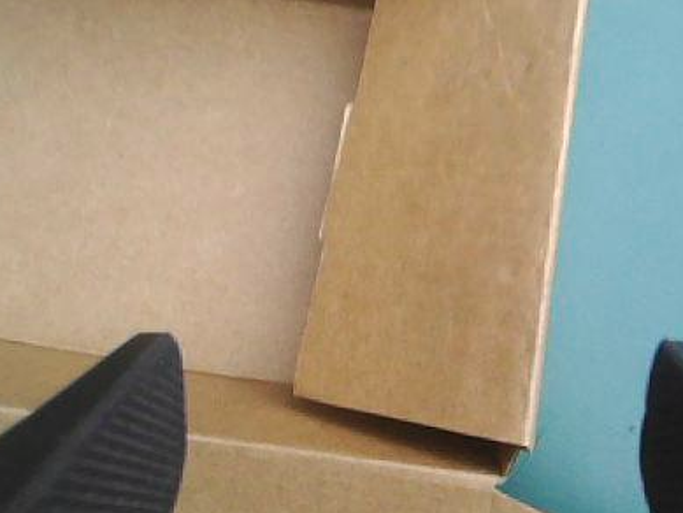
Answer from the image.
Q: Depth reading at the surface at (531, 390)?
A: ~25 centimetres
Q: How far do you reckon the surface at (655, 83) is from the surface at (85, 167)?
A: ~26 centimetres
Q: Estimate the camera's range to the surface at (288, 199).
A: ~38 centimetres
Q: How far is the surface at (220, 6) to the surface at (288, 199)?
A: ~10 centimetres
